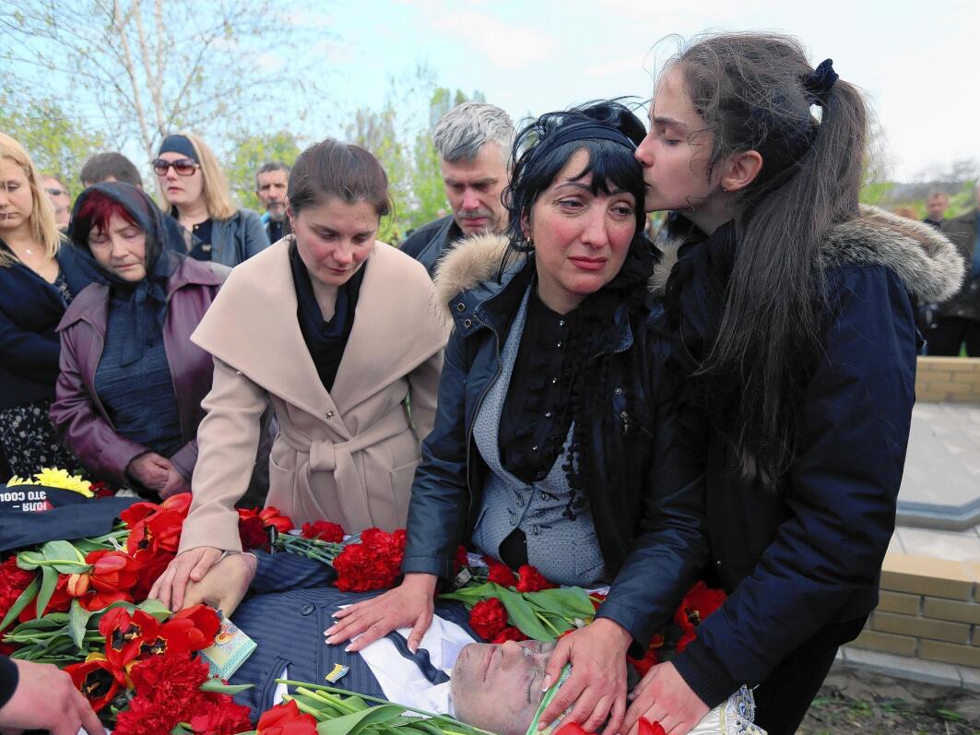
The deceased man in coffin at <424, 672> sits 45.9 in from the camera.
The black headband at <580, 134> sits 46.2 in from the camera.
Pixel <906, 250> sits 40.0 in from the camera.
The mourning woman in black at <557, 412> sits 48.5 in from the camera.
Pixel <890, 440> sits 39.1 in from the camera.
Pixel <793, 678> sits 47.3 in from the camera.
